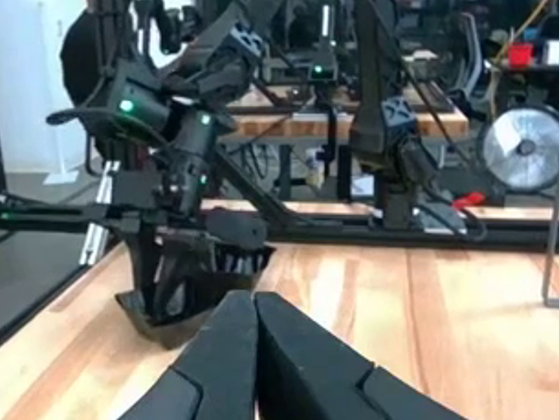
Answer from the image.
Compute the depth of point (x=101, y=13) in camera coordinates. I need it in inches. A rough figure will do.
Point (x=101, y=13) lies at roughly 29in from the camera.

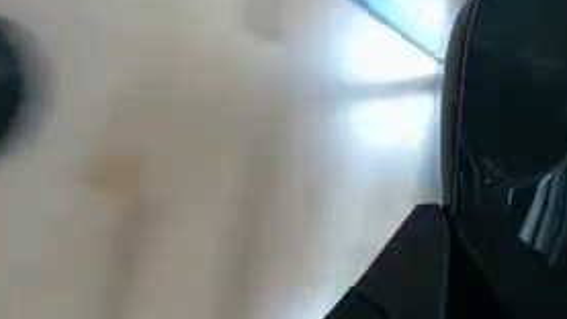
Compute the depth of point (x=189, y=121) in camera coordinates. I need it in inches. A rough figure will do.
Point (x=189, y=121) lies at roughly 12in from the camera.

